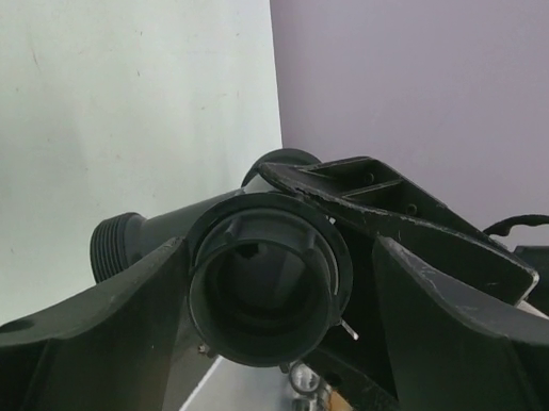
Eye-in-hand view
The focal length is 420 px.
Who's closer to the camera, the surface at column 445, row 294 or the surface at column 374, row 93?
The surface at column 445, row 294
Tell me the distance from the viewpoint to the surface at column 467, row 247. [millimetres] A rough figure will do. Write numbers in words.
One hundred seventy millimetres
What depth does the camera see the surface at column 7, row 167 at in millimetres? A rough figure will do. Write numbers in words.
Two hundred eighty-three millimetres
